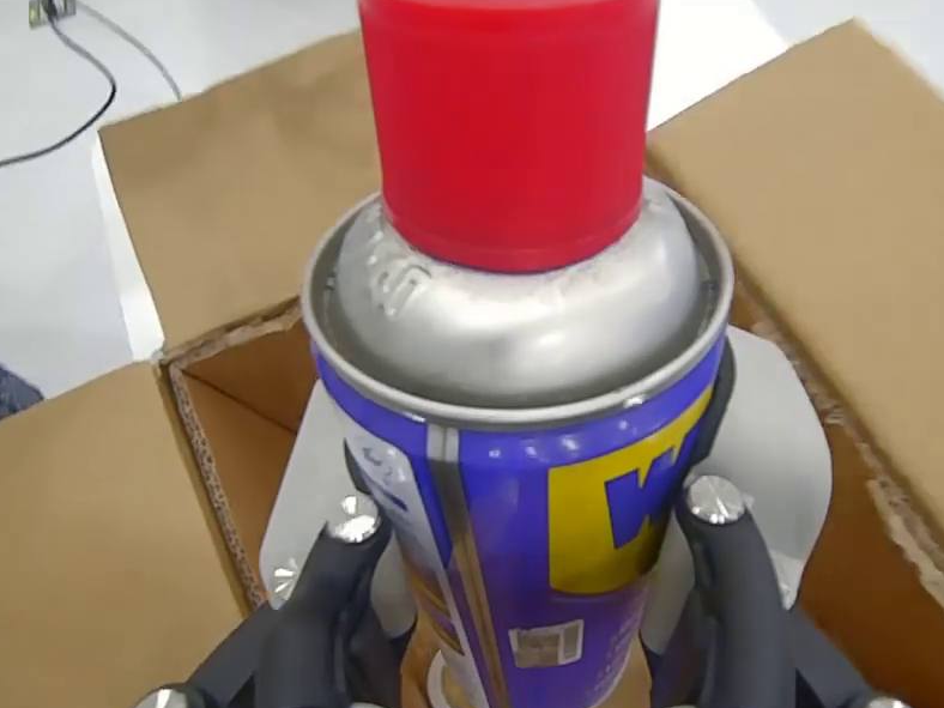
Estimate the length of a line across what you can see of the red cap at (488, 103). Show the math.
Physical size: about 3.1 cm
Edges: (373, 103), (647, 103)
Size in pixels = 647 - 373 = 274 px
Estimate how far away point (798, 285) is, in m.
0.234
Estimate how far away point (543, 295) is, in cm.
7.1
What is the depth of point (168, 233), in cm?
24.8
